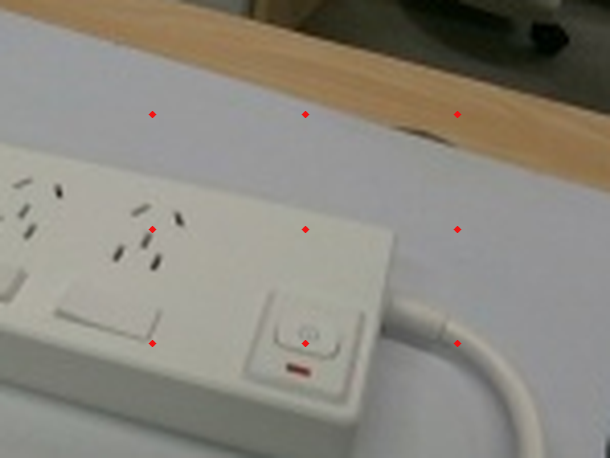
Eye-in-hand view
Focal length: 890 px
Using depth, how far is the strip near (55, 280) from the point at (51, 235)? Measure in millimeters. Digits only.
21

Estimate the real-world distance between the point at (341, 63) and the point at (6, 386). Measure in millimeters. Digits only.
283

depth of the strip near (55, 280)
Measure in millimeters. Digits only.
263

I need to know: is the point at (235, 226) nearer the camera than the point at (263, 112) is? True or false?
True

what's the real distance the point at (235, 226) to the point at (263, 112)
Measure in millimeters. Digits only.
115

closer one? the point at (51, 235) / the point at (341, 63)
point at (51, 235)

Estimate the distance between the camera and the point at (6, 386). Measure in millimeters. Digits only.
259

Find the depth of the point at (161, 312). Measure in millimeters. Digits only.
259

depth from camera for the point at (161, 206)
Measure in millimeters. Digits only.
297

